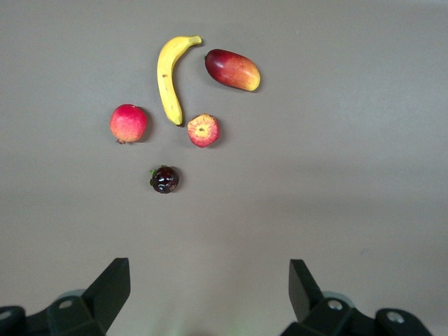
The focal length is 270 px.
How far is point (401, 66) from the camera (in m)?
0.58
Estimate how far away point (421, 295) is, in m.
0.66
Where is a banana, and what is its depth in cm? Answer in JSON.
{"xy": [169, 78], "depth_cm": 56.8}
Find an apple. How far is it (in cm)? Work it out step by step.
Location: (203, 131)
Edge pixels: (189, 137), (218, 123)
Size in the image = √((218 − 189)² + (137 − 123)²) = 32 px
Real size ≈ 6.6 cm
Depth = focal length × real size ÷ size in the image = 270 × 6.6 ÷ 32 = 55.7 cm
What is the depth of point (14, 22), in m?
0.59
